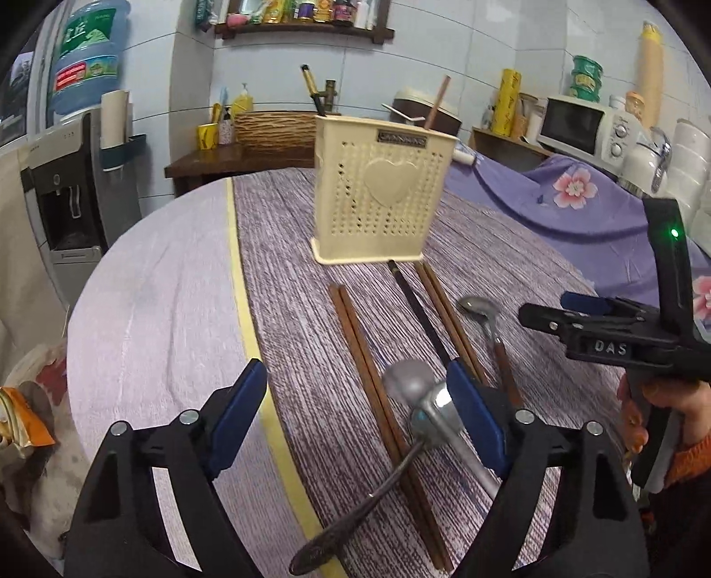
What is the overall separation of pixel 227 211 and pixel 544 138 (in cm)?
117.9

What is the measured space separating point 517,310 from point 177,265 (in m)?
0.390

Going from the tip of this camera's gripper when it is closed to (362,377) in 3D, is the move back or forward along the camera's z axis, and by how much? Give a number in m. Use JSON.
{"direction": "forward", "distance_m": 0.055}

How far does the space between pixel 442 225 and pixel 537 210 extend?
1.631ft

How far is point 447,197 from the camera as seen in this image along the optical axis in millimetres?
586

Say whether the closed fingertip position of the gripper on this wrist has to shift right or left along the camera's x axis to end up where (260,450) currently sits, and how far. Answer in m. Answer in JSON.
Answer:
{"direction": "left", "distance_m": 0.056}

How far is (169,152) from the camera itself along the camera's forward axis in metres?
0.678

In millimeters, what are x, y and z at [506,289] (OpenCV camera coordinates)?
(189, 2, 305)

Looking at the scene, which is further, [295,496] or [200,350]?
[200,350]

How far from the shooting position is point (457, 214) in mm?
493

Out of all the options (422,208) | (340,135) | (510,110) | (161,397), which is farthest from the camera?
(510,110)

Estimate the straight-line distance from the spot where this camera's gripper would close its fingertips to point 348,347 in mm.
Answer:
80

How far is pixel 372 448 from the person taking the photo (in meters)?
0.145

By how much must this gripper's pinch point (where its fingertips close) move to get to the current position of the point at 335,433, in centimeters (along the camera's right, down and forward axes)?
(-1.2, 5.5, 2.1)

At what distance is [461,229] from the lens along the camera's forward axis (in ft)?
1.436

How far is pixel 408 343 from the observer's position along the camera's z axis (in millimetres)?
219

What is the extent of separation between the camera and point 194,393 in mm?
153

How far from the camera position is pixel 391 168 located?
0.245 m

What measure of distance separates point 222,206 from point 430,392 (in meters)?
0.400

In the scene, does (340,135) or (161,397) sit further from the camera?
(340,135)

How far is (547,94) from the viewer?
30.74 inches

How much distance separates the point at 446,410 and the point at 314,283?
0.171 metres

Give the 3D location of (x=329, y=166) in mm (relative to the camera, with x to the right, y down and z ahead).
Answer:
(-23, -110, 232)

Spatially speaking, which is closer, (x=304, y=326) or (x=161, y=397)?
(x=161, y=397)

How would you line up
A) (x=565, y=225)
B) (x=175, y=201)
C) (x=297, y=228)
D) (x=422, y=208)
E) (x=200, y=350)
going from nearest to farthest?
(x=200, y=350), (x=422, y=208), (x=297, y=228), (x=175, y=201), (x=565, y=225)

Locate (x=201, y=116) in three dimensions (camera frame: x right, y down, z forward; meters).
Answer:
(-0.639, -0.707, 0.838)

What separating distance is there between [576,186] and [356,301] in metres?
0.840
